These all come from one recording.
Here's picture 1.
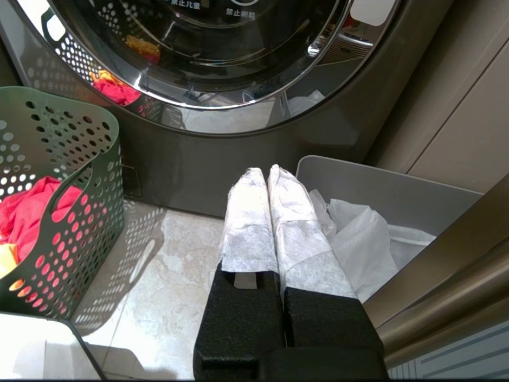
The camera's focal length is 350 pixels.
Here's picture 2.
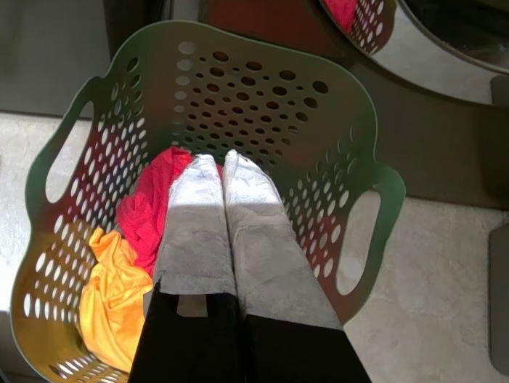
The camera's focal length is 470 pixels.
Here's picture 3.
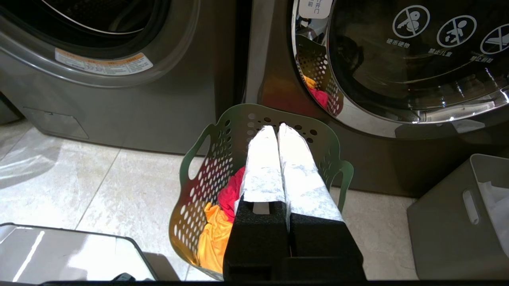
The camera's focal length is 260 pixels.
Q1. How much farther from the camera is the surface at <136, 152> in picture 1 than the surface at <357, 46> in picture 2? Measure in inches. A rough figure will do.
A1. 9

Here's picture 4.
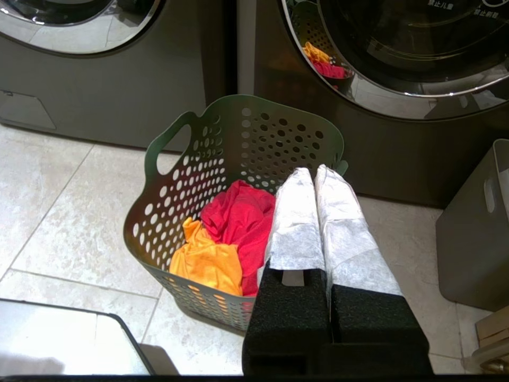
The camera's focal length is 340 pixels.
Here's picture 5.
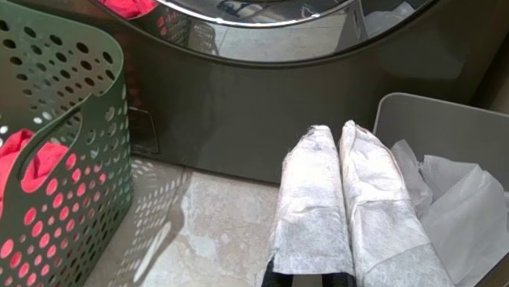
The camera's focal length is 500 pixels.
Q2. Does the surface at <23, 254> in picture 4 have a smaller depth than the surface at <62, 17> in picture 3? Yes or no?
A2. no

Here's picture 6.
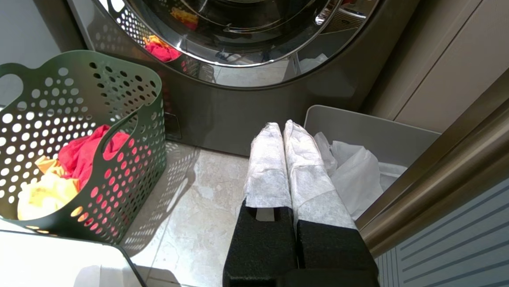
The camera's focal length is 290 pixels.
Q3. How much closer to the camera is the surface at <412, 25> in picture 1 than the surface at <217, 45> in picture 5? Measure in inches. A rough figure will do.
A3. 7

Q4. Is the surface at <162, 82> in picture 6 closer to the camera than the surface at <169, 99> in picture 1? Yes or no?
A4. no

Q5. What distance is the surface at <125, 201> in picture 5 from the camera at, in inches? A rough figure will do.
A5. 31

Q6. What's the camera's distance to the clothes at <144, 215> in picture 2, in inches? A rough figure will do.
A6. 23

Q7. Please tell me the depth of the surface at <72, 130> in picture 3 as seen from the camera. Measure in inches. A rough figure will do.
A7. 31

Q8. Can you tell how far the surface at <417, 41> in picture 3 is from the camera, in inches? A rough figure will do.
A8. 17

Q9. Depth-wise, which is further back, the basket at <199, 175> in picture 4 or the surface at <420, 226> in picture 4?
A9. surface at <420, 226> in picture 4

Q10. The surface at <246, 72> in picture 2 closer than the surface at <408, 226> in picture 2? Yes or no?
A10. yes

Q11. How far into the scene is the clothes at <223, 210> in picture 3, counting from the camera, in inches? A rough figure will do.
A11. 26

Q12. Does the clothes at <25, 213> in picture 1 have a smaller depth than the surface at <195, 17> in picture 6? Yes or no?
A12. no

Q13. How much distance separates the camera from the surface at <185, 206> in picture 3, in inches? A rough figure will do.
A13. 19

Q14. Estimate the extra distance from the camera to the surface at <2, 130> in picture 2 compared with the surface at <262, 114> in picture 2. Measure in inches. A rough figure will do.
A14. 4

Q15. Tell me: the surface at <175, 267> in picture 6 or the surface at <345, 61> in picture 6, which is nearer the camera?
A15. surface at <345, 61> in picture 6

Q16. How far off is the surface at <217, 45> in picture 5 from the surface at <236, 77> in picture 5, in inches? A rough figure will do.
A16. 3

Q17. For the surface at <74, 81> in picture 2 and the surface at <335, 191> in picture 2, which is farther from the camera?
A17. surface at <74, 81> in picture 2

